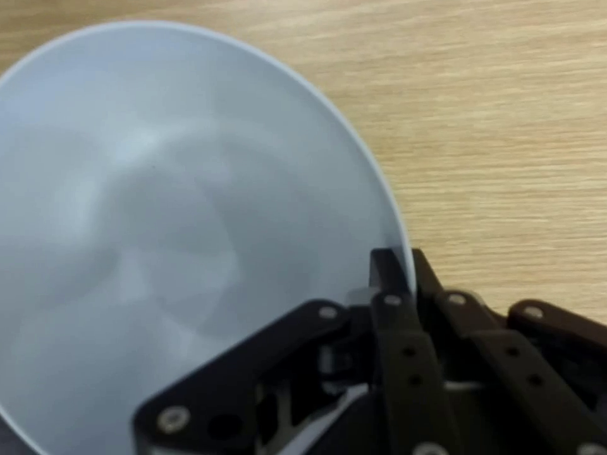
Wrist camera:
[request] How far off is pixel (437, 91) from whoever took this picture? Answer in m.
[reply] 0.198 meters
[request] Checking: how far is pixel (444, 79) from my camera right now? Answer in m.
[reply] 0.197 meters
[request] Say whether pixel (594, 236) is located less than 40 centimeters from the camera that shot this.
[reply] yes
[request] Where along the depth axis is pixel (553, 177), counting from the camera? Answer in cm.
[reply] 19.8 centimeters
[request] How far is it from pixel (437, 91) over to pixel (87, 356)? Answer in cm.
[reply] 18.3 centimeters
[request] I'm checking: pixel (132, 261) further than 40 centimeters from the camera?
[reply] no
